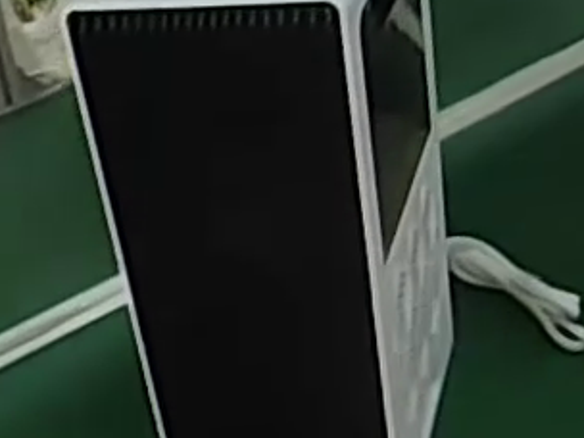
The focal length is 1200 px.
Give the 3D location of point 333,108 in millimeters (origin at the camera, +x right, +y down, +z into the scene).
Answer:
(19, -51, 557)

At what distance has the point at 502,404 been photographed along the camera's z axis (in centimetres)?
91.4

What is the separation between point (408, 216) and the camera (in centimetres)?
69.9

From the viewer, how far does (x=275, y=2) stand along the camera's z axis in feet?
1.776

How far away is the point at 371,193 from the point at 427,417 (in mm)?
226

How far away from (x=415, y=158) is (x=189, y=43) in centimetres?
20.6

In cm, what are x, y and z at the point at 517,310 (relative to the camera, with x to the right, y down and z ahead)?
(16.6, 6.7, 88.3)

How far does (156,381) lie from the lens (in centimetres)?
66.9

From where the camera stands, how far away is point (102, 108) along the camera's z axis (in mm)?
591

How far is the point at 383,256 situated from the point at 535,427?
331 mm

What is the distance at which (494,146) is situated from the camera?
1.010m

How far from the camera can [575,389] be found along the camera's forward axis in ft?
2.806

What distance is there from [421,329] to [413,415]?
54 mm

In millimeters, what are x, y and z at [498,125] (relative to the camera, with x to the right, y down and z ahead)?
(172, -78, 1005)

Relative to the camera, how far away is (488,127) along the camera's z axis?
1014 mm

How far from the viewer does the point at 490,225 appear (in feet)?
3.330
